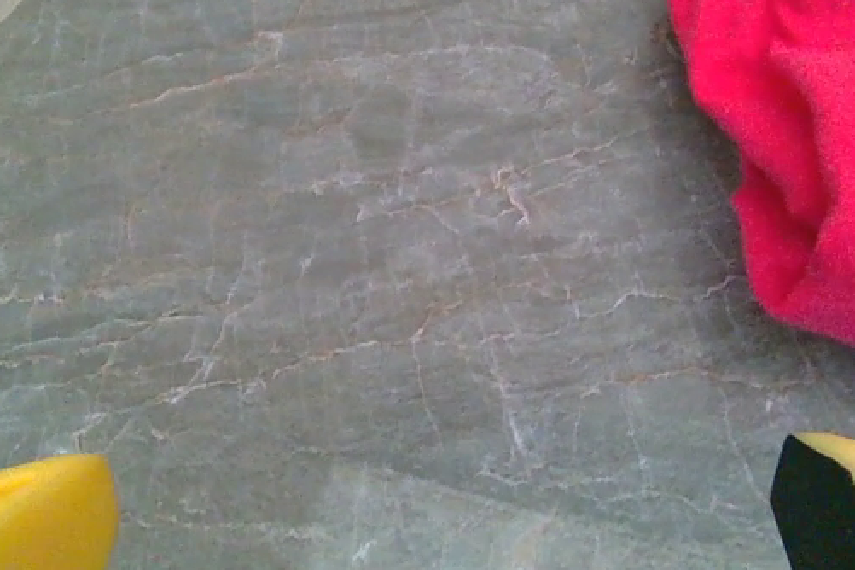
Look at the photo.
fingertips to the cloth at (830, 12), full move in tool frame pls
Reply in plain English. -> It's 103 millimeters right, 45 millimeters up and 118 millimeters forward in the gripper's frame.
